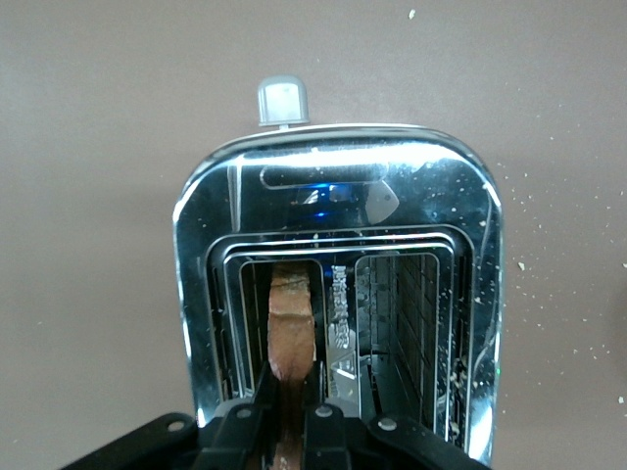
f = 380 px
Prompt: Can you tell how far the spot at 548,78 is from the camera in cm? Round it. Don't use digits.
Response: Thirty-two centimetres

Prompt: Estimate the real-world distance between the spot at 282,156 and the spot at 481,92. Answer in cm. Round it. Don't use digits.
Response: Twenty-four centimetres

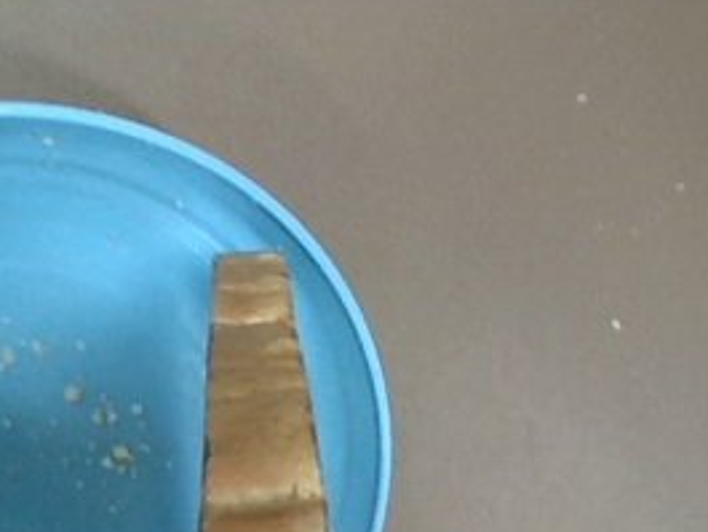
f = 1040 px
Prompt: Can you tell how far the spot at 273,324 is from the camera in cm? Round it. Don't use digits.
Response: Eighteen centimetres

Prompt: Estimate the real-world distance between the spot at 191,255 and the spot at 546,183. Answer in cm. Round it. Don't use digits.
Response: Twelve centimetres

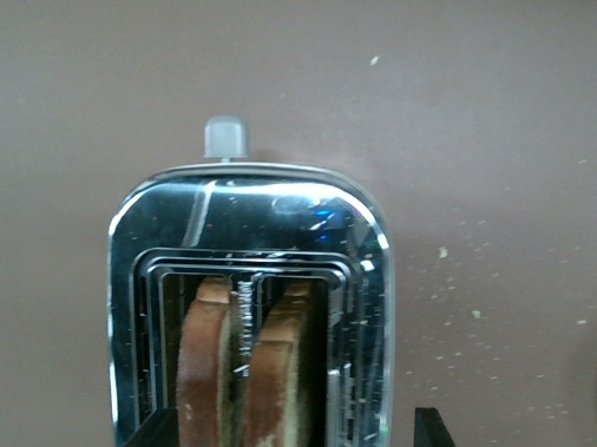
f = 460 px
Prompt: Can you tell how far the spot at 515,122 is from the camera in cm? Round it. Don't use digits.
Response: Thirty-nine centimetres

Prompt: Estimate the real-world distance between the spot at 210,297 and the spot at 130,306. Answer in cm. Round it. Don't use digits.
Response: Four centimetres

